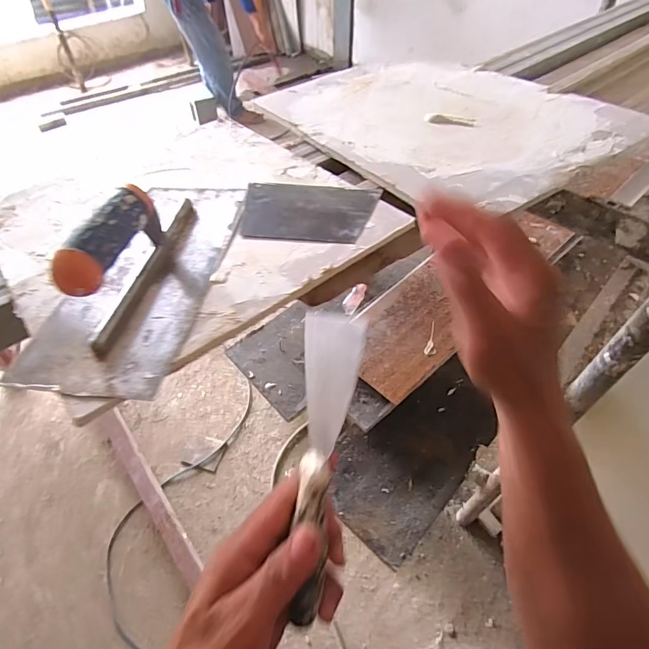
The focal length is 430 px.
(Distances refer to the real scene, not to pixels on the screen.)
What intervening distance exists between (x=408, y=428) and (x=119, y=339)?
556 mm

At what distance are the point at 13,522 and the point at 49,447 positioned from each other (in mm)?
275

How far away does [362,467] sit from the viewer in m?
0.724

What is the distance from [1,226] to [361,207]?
15.38 inches

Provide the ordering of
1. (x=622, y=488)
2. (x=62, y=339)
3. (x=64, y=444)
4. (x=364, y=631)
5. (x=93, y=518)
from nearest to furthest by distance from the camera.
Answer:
(x=62, y=339), (x=622, y=488), (x=364, y=631), (x=93, y=518), (x=64, y=444)

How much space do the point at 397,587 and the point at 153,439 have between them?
102.5cm

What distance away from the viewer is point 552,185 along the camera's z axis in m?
0.464

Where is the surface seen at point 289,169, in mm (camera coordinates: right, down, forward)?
(-41, -186, 511)

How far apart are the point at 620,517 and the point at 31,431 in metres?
2.025

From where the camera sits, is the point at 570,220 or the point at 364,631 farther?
the point at 364,631

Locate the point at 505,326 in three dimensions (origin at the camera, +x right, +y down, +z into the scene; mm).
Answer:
(105, 1, 248)

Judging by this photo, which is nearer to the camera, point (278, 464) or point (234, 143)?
point (234, 143)

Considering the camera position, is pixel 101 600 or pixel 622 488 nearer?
pixel 622 488

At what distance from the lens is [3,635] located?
1293 millimetres

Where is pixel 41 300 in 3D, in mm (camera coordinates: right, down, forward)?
(-255, -22, 385)

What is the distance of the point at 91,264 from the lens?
295 mm

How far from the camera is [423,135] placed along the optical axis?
557mm

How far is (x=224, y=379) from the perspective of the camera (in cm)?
183.9

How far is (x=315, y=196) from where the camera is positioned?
46.3 centimetres

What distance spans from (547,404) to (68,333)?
1.184ft

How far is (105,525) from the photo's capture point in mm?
1461

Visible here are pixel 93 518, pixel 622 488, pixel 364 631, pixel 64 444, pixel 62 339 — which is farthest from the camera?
pixel 64 444

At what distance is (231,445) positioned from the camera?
1.646 metres
